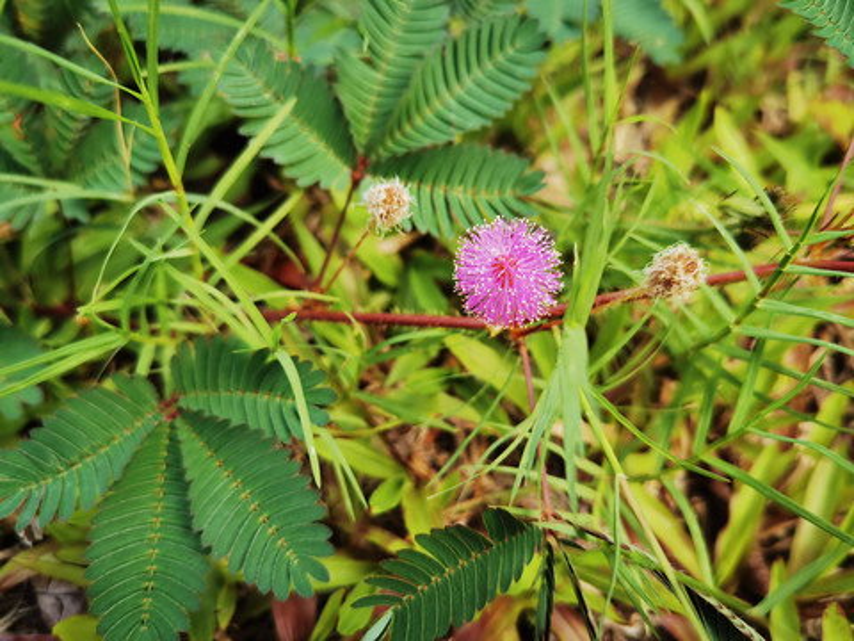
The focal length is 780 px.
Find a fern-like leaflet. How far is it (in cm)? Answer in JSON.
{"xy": [253, 506], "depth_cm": 12.5}
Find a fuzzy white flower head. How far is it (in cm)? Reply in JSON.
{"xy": [675, 273], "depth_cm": 12.4}
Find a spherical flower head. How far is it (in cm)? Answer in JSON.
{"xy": [507, 273], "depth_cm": 12.7}
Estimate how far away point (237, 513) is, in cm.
12.5
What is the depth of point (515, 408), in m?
0.176
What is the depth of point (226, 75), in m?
0.143
